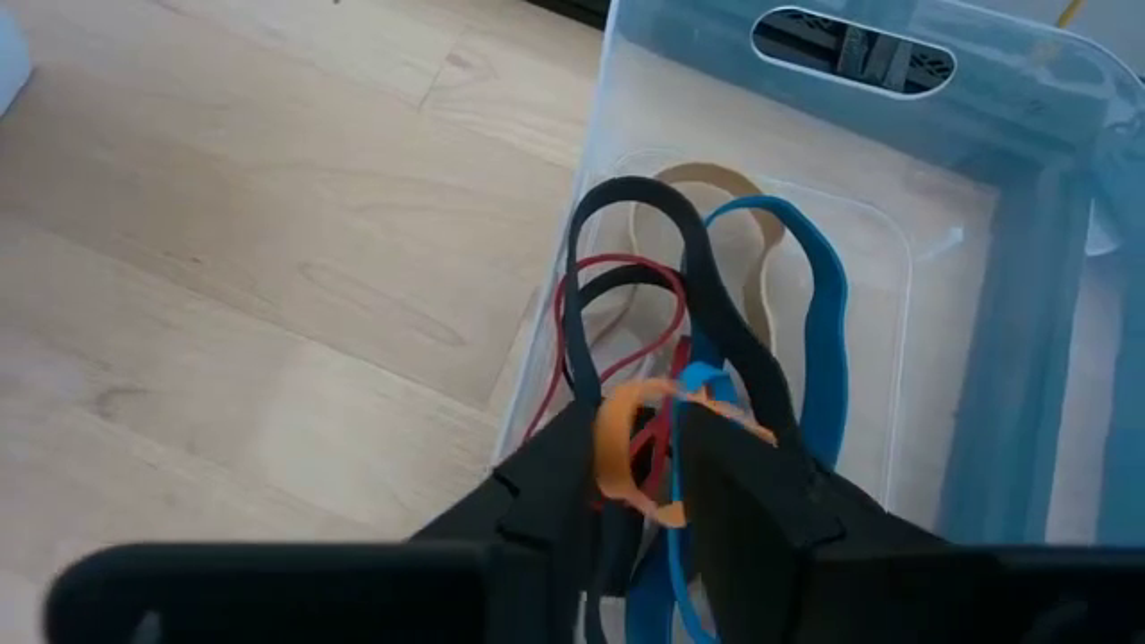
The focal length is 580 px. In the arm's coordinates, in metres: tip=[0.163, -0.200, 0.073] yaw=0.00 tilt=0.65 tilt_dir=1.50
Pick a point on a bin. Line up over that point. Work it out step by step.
Bin: at (1002, 358)
Going straight down, the gripper lands at: (593, 455)
Gap right in the picture ≈ 0.141 m
Gap up in the picture ≈ 0.033 m
Picture right, in the arm's axes = (cos(yaw), sin(yaw)) = (cos(0.00), sin(0.00)) = (1.000, 0.000)
Picture up, in the arm's axes = (-sin(yaw), cos(yaw)) = (0.000, 1.000)
Move = gap right · picture right + gap up · picture up = 0.141 · (1.000, 0.000) + 0.033 · (0.000, 1.000) = (0.141, 0.033) m
Target = tip + move = (0.163, -0.200) + (0.141, 0.033) = (0.304, -0.167) m
Distance to move = √(0.141² + 0.033²) = 0.145 m
Lined up before moving (within 0.02 m)? 0.145 ≥ 0.02, so no
